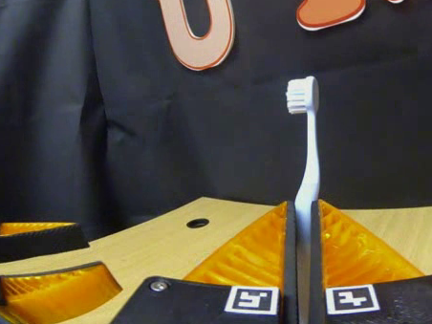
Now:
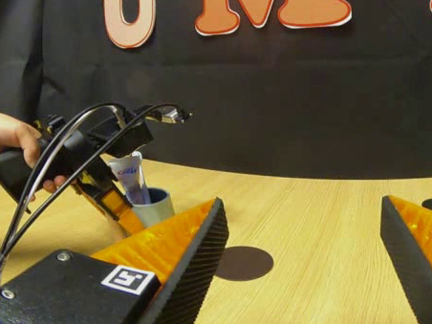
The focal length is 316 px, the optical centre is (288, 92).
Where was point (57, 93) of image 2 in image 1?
[128, 137]
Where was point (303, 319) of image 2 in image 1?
out of view
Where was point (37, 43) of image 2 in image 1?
[91, 81]
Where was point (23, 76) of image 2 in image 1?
[81, 123]
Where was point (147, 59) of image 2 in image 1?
[233, 80]
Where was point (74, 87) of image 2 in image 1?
[146, 128]
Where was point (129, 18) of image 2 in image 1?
[199, 30]
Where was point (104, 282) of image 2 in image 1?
on the gripper
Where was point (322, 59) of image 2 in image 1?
out of view
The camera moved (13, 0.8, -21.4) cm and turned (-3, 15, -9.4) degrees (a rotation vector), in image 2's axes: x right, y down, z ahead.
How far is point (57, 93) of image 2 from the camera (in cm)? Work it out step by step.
Same point in image 1: (128, 137)
Lens distortion: too large to triangulate
Depth: about 87.1 cm
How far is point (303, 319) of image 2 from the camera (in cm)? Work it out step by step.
Same point in image 1: out of view, so can't triangulate
Depth: about 26.2 cm
